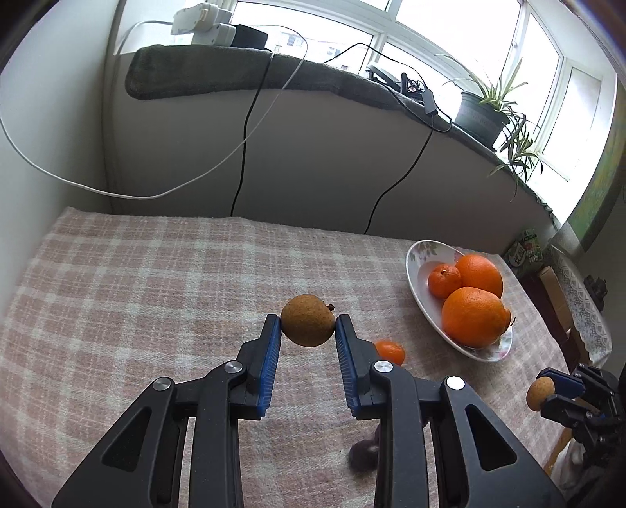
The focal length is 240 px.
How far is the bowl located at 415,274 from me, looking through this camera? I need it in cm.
24.9 centimetres.
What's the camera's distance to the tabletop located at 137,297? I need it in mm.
158 millimetres.
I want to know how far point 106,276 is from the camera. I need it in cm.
15.8 centimetres.
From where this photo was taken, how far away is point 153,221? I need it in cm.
21.8 centimetres.
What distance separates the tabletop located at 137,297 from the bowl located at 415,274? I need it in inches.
10.7 inches.
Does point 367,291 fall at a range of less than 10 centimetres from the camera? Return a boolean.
False
